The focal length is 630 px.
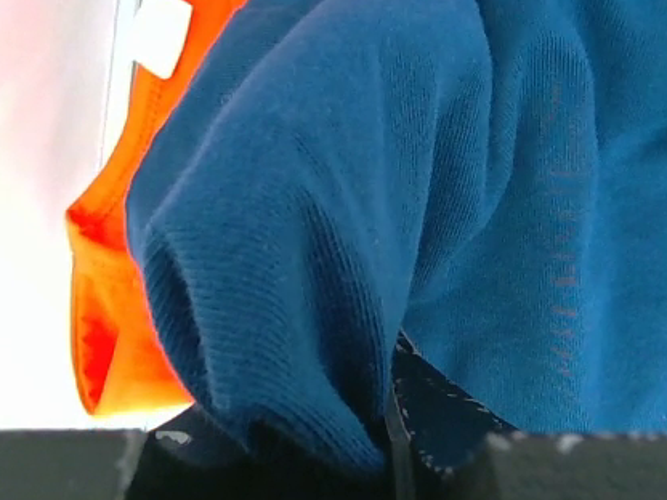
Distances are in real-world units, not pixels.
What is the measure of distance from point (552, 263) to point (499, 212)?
0.061ft

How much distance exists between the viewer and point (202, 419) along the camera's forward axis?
3.21 inches

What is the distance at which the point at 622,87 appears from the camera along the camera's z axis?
0.527ft

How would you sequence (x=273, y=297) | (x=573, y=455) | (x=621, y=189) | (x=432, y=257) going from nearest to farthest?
1. (x=573, y=455)
2. (x=273, y=297)
3. (x=432, y=257)
4. (x=621, y=189)

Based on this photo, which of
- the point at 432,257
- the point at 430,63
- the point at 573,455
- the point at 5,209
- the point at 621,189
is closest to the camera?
the point at 573,455

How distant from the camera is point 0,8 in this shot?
0.237 m

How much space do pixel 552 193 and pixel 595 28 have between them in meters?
0.044

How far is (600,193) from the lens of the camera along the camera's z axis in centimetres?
17.2

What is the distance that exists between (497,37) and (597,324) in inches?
3.27

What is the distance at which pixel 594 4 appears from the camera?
6.11 inches

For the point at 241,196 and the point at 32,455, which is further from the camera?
the point at 241,196

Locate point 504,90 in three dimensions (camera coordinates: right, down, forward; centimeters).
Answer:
(4.0, -3.7, 14.6)

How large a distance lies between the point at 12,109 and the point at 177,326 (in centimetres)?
21.1

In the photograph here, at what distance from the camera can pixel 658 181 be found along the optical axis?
0.176 meters

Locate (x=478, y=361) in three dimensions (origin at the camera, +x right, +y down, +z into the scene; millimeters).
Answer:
(37, 28, 159)

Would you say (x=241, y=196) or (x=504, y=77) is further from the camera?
(x=504, y=77)

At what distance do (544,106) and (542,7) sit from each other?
0.95 inches

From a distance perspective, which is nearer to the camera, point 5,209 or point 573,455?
point 573,455

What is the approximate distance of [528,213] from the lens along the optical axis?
0.153 metres

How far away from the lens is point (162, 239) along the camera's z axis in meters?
0.082

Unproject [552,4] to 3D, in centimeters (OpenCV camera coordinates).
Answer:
(5.3, -6.0, 15.1)

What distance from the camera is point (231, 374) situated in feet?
0.258

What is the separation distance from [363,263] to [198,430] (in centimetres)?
3.2
